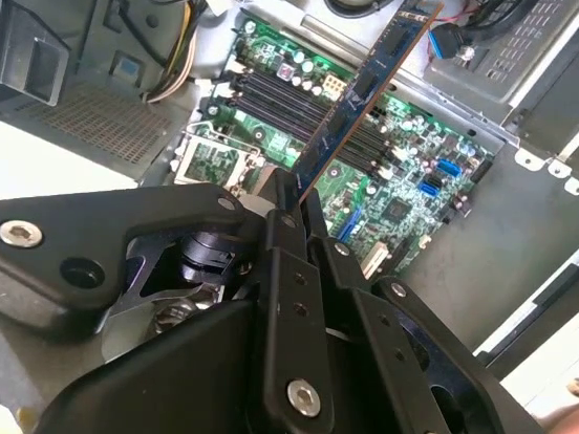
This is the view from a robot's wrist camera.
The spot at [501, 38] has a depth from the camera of 25 cm.
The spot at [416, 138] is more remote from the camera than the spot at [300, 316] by 28 cm.
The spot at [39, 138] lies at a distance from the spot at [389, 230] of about 30 cm.
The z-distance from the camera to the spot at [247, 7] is 32 cm.
